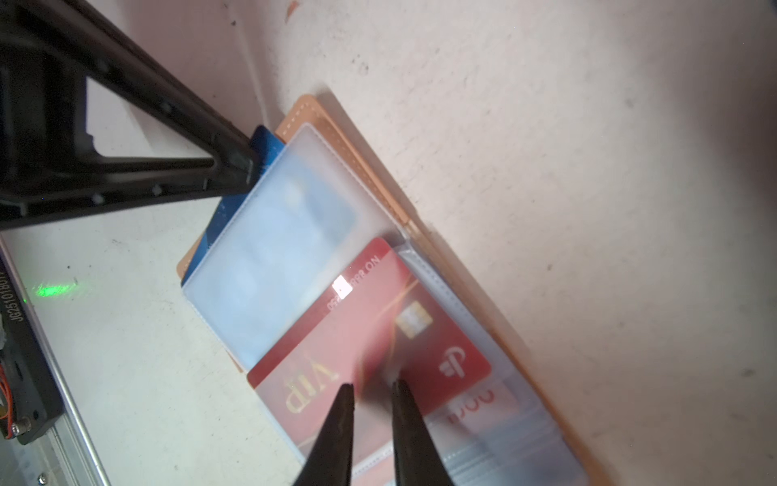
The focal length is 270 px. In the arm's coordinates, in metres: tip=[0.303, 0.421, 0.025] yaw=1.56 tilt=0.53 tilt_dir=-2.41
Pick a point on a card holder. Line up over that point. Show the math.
Card holder: pixel (369, 176)
Where the gripper would land: (374, 391)
Offset right in the image ≈ -0.003 m
Offset up in the image ≈ 0.072 m
Image right, in the arm's axes = (cos(yaw), sin(yaw)) = (cos(1.56), sin(1.56)) = (0.011, 1.000)
Image up, in the arm's axes = (-sin(yaw), cos(yaw)) = (-1.000, 0.011)
Move = offset right * image right + offset up * image up = -0.003 * (0.011, 1.000) + 0.072 * (-1.000, 0.011) = (-0.072, -0.002) m
New position = tip + move = (0.303, 0.421) + (-0.072, -0.002) = (0.231, 0.419) m
Length of the move = sqrt((-0.072)^2 + (-0.002)^2) = 0.072 m
Lined up before moving (within 0.02 m)? 0.072 >= 0.02, so no
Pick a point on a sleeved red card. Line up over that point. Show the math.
Sleeved red card: pixel (369, 320)
Where the gripper would land: (374, 391)
Offset right in the image ≈ -0.001 m
Offset up in the image ≈ 0.025 m
Image right, in the arm's axes = (cos(yaw), sin(yaw)) = (cos(1.56), sin(1.56)) = (0.011, 1.000)
Image up, in the arm's axes = (-sin(yaw), cos(yaw)) = (-1.000, 0.011)
Move = offset right * image right + offset up * image up = -0.001 * (0.011, 1.000) + 0.025 * (-1.000, 0.011) = (-0.025, -0.001) m
New position = tip + move = (0.303, 0.421) + (-0.025, -0.001) = (0.278, 0.420) m
Length of the move = sqrt((-0.025)^2 + (-0.001)^2) = 0.025 m
Lined up before moving (within 0.02 m)? 0.025 >= 0.02, so no
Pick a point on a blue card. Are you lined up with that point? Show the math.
Blue card: pixel (265, 145)
Where the gripper would land: (374, 391)
Offset right in the image ≈ -0.045 m
Offset up in the image ≈ 0.085 m
Image right, in the arm's axes = (cos(yaw), sin(yaw)) = (cos(1.56), sin(1.56)) = (0.011, 1.000)
Image up, in the arm's axes = (-sin(yaw), cos(yaw)) = (-1.000, 0.011)
Move = offset right * image right + offset up * image up = -0.045 * (0.011, 1.000) + 0.085 * (-1.000, 0.011) = (-0.085, -0.044) m
New position = tip + move = (0.303, 0.421) + (-0.085, -0.044) = (0.218, 0.377) m
Length of the move = sqrt((-0.085)^2 + (-0.044)^2) = 0.096 m
Lined up (within 0.02 m)? 0.096 >= 0.02, so no
